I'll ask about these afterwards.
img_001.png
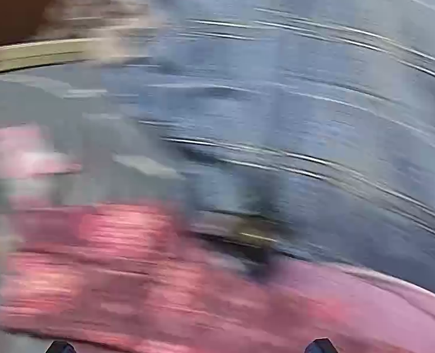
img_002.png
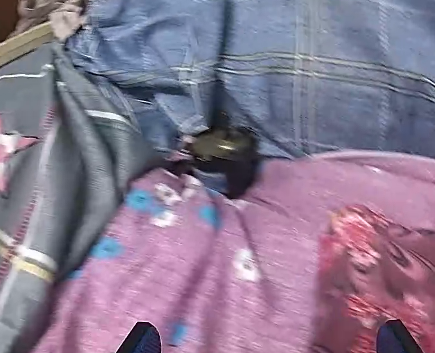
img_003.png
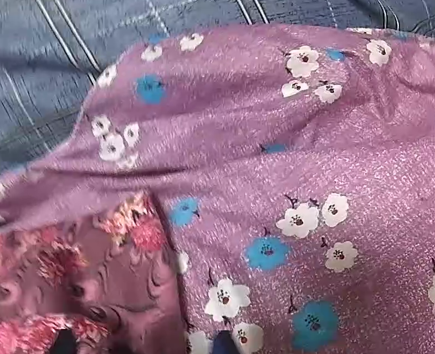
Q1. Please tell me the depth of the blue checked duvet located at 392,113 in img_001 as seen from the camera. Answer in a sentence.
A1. From the look of it, the blue checked duvet located at 392,113 in img_001 is 33.0 centimetres from the camera.

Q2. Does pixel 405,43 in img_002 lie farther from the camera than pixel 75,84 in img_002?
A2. no

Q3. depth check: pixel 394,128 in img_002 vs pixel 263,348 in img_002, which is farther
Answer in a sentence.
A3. Between pixel 263,348 in img_002 and pixel 394,128 in img_002, the one that lies farther from the camera is pixel 394,128 in img_002.

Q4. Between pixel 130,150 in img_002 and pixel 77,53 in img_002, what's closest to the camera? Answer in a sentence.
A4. When pixel 130,150 in img_002 and pixel 77,53 in img_002 are compared by distance to the camera, the closer is pixel 130,150 in img_002.

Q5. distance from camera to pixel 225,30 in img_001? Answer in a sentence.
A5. The depth of pixel 225,30 in img_001 is 38.1 centimetres.

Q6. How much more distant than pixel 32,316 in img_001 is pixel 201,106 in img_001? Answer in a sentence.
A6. The camera's distance to pixel 201,106 in img_001 is greater than its distance to pixel 32,316 in img_001 by 19.9 centimetres.

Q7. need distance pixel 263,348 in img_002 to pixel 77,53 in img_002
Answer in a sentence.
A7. The straight-line distance between pixel 263,348 in img_002 and pixel 77,53 in img_002 is 38.6 centimetres.

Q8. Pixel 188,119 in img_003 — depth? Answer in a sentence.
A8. Relative to the camera, pixel 188,119 in img_003 sits at a depth of 24.0 centimetres.

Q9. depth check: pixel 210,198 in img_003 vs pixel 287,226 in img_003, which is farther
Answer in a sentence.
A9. Between pixel 210,198 in img_003 and pixel 287,226 in img_003, the object deeper in the scene is pixel 210,198 in img_003.

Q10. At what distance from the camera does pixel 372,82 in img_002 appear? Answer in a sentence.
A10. From the look of it, pixel 372,82 in img_002 is 27.1 centimetres from the camera.

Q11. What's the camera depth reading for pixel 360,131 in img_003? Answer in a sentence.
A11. The distance from the camera to pixel 360,131 in img_003 is 21.3 centimetres.

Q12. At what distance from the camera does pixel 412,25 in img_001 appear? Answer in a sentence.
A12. Relative to the camera, pixel 412,25 in img_001 sits at a depth of 32.2 centimetres.

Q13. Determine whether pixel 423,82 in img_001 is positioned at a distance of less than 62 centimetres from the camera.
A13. yes

